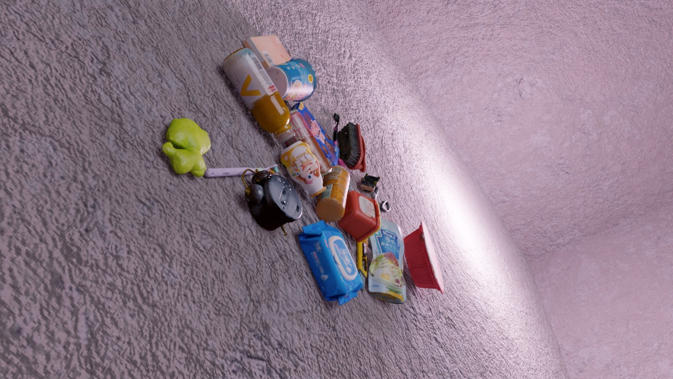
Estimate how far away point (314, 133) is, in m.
1.10
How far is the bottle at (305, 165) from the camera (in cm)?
94.0
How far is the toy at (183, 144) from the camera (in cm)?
69.0
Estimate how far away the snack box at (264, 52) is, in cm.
112.7
